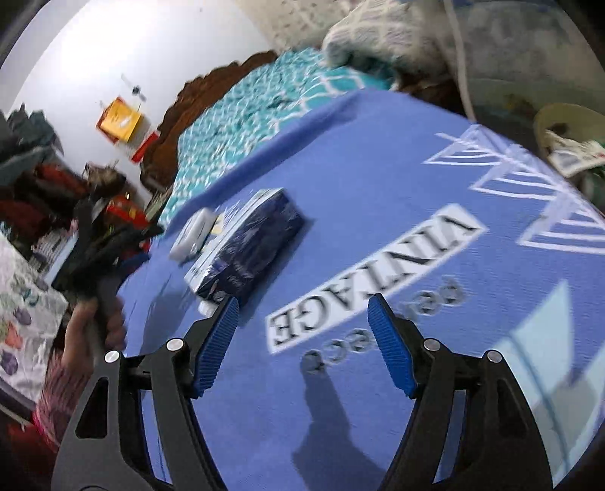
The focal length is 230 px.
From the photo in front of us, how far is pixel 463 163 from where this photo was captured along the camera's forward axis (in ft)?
0.540

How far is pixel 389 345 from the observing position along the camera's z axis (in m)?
0.081

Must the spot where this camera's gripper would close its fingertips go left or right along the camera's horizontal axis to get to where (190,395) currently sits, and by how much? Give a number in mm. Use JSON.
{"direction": "left", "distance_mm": 37}

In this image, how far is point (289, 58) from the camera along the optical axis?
5.126 feet

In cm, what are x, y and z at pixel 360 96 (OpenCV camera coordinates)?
(10.7, -27.1, 36.1)

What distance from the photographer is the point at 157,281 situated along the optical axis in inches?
16.54

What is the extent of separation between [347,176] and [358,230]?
9.2cm

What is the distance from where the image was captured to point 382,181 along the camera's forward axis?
0.214m

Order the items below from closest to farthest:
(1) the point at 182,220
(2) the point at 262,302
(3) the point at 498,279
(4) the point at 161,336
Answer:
(3) the point at 498,279 → (2) the point at 262,302 → (4) the point at 161,336 → (1) the point at 182,220

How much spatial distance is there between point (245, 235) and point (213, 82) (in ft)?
7.254

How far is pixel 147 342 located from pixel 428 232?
1.315 feet

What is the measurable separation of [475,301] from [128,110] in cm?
250.1

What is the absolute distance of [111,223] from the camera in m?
1.524

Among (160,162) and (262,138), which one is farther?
(160,162)

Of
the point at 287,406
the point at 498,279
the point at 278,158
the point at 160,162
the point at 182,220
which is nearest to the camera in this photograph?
the point at 498,279

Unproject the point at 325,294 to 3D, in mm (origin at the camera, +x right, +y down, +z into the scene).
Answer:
(17, 38, 170)

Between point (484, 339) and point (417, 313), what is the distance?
45mm

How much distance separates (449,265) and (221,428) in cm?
20.9

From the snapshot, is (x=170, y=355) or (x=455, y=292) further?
(x=455, y=292)

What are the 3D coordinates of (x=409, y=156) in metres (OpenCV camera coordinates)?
(0.112, -0.091, 0.215)

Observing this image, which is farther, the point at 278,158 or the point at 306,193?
the point at 278,158

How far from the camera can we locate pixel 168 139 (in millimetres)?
1748

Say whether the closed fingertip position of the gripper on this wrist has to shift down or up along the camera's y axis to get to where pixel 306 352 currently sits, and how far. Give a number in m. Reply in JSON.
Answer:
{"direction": "down", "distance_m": 0.039}

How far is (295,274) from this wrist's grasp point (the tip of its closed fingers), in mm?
73

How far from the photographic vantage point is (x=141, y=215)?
68.74 inches

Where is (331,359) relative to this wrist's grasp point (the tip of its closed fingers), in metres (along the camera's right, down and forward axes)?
(0.017, 0.037, 0.004)

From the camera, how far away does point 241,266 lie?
7.57 inches
